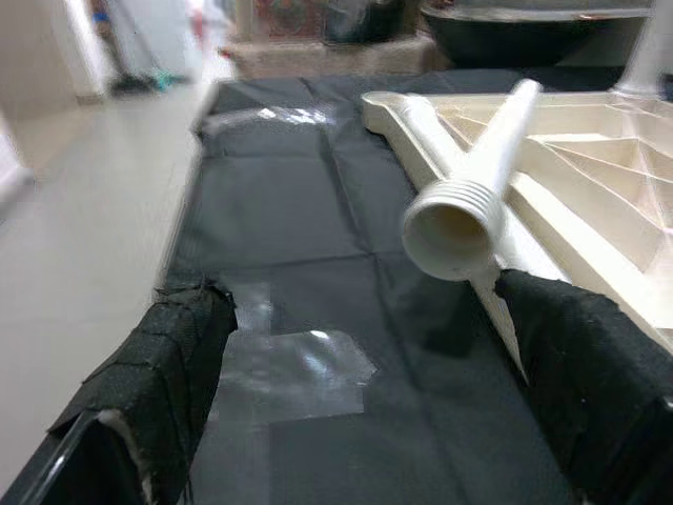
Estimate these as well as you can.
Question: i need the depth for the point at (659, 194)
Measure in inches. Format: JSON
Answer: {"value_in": 12.9}

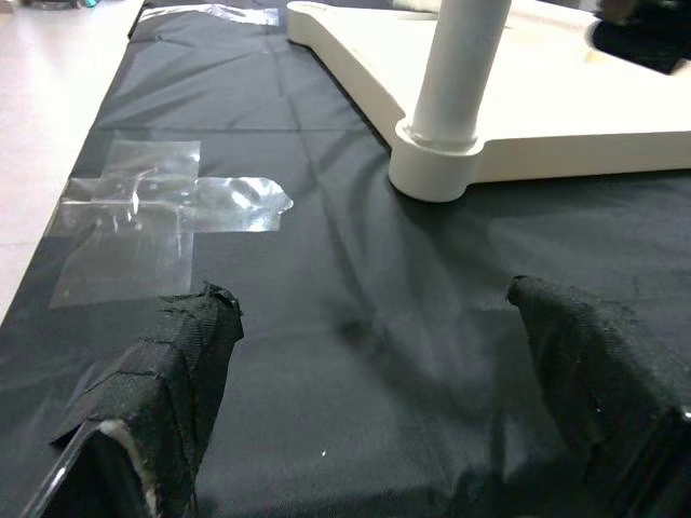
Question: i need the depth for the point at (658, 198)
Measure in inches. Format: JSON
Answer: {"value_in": 12.5}

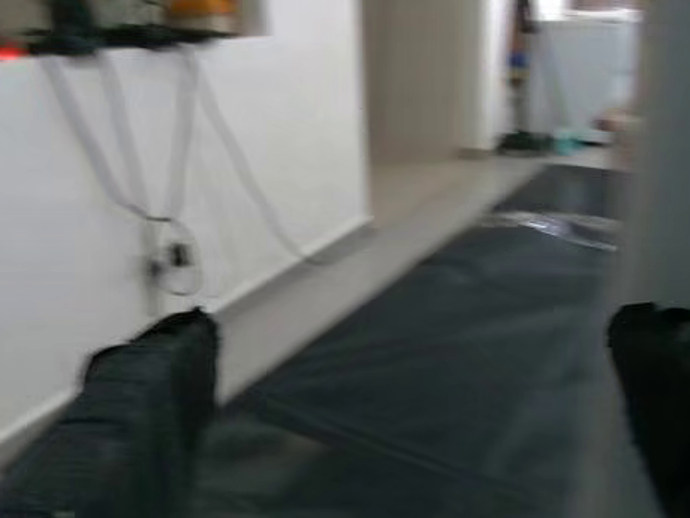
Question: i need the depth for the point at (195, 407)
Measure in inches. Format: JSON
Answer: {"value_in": 3.5}

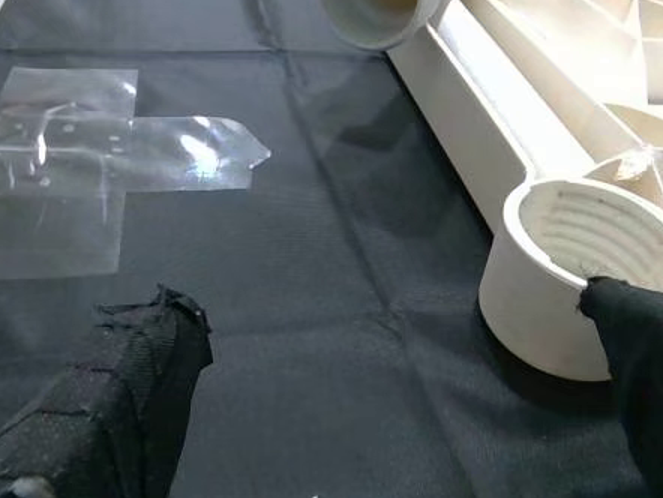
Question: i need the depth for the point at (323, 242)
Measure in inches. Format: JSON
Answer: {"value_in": 8.3}

